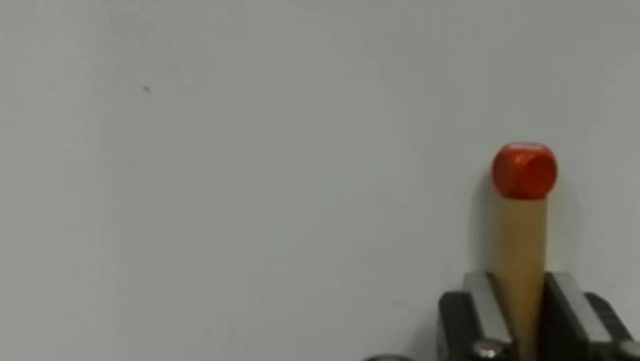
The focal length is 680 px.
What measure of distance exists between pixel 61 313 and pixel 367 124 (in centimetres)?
9.9

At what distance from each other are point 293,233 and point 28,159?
7.1cm

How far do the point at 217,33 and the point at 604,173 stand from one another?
0.319ft

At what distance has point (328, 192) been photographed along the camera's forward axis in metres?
0.170

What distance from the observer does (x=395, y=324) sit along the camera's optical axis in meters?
0.173

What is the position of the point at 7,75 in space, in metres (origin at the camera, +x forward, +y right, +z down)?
(0.182, -0.076, -0.025)

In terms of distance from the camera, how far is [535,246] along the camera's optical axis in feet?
0.508

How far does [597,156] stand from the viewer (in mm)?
156

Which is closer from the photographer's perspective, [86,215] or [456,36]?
[456,36]

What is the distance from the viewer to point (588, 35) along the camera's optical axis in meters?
0.152

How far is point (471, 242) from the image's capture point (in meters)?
0.165

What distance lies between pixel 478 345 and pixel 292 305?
0.209 ft

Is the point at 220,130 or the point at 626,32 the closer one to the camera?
the point at 626,32

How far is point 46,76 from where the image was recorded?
0.589 feet

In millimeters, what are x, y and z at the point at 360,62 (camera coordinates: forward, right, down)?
(163, 10, -27)

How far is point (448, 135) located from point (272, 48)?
46 mm

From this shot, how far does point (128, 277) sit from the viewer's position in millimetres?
186

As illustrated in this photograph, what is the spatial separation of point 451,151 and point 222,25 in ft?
0.202

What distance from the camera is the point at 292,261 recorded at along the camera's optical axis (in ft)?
0.576

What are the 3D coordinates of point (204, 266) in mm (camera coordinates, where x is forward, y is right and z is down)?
(181, -30, 22)
